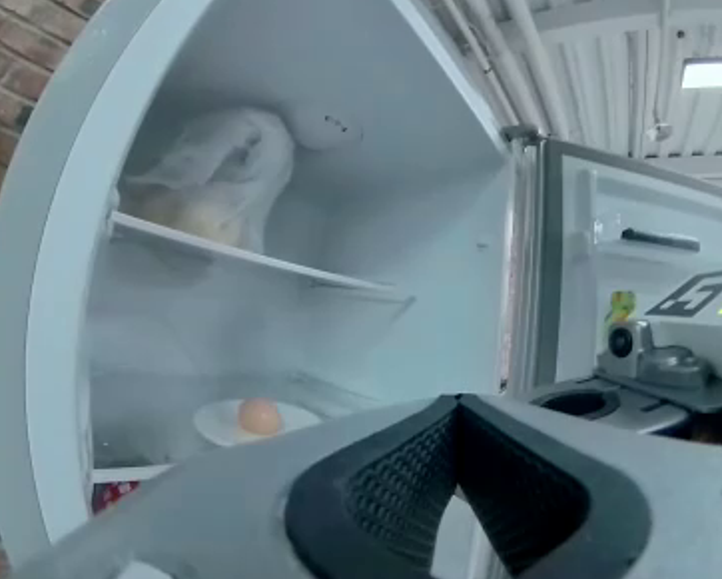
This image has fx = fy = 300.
how much further is pixel column 236, row 20 than pixel column 697, row 392 from the cam
Answer in centimetres.
Answer:
16.8 centimetres.
Roughly how much farther back than pixel column 336, row 148 is pixel column 643, row 122? Answer in centimetres.
Answer:
106.3 centimetres.
Ranking pixel column 399, row 188 and pixel column 573, row 312 by distance from the camera, which comes out farther?
Answer:
Pixel column 399, row 188.
